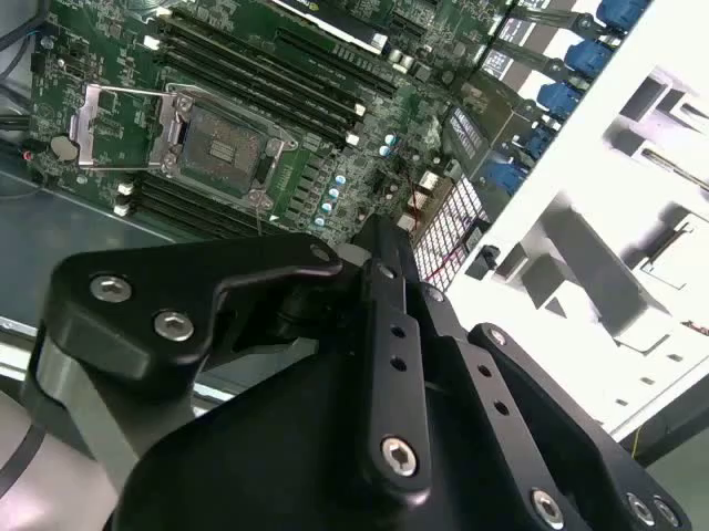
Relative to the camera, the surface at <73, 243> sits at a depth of 0.326 m.
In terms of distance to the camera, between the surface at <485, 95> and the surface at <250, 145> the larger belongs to the surface at <250, 145>.
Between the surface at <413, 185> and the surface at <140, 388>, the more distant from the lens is the surface at <413, 185>.
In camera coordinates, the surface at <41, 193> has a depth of 0.352 m.
